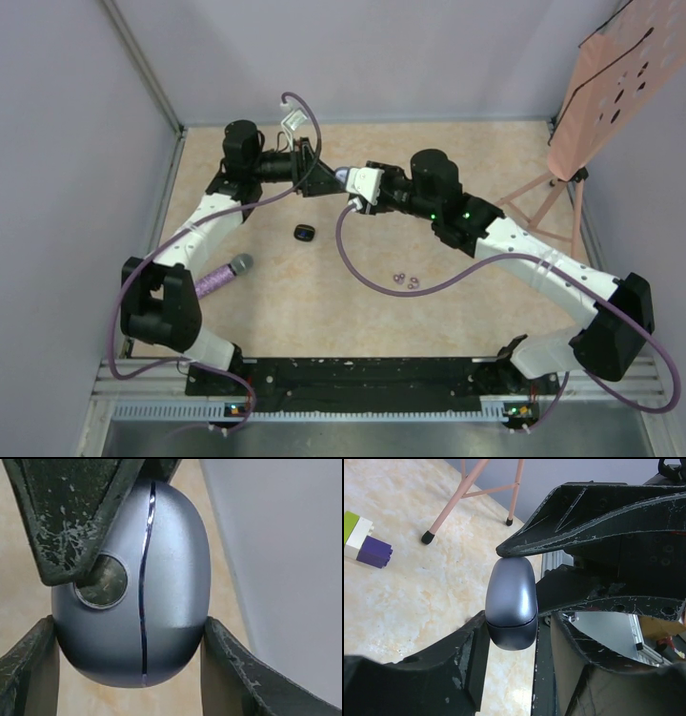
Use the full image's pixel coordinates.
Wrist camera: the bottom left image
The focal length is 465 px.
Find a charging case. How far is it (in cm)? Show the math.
Location: (146, 597)
Endpoints: (82, 673), (202, 522)
Size in the image = sqrt((202 - 82)**2 + (673 - 522)**2) = 193 px
Real size ~ 5.7 cm
Distance = focal length * real size / size in the image = 465 * 5.7 / 193 = 13.7 cm
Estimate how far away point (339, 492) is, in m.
0.565
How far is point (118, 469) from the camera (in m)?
0.113
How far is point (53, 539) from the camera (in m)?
0.116
